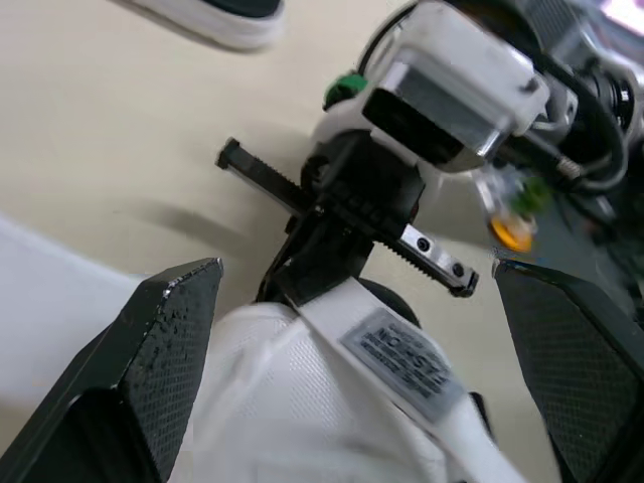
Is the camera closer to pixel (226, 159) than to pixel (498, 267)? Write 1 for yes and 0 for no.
0
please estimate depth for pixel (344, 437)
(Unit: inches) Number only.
4.3
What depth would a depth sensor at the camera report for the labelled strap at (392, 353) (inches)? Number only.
4.6
